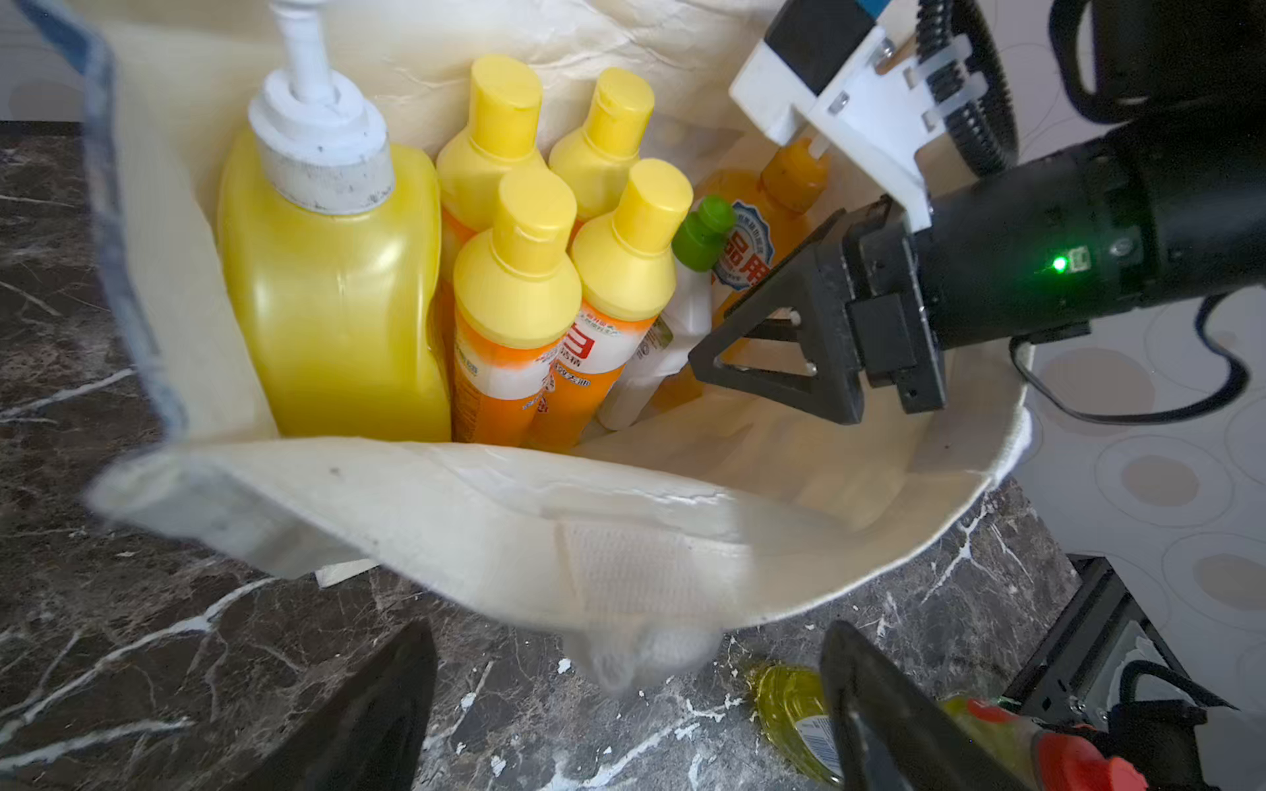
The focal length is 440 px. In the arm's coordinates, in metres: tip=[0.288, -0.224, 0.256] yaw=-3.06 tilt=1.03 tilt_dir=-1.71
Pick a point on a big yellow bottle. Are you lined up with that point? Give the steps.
Big yellow bottle: pixel (330, 294)
Going straight down, the gripper lands at: (501, 659)
Gap right in the picture ~ -0.091 m
Gap up in the picture ~ 0.095 m
Picture right, in the arm's axes = (cos(yaw), sin(yaw)) = (cos(-3.06), sin(-3.06)) = (-0.997, -0.082)
Picture up, in the arm's axes = (-sin(yaw), cos(yaw)) = (0.082, -0.997)
Move = gap right * picture right + gap up * picture up = -0.091 * (-0.997, -0.082) + 0.095 * (0.082, -0.997) = (0.099, -0.087) m
Goal = tip + move = (0.288, -0.224) + (0.099, -0.087) = (0.387, -0.311) m
Length of the move = sqrt(0.099**2 + (-0.087)**2) = 0.132 m
Lined up (within 0.02 m)? 0.132 >= 0.02, so no
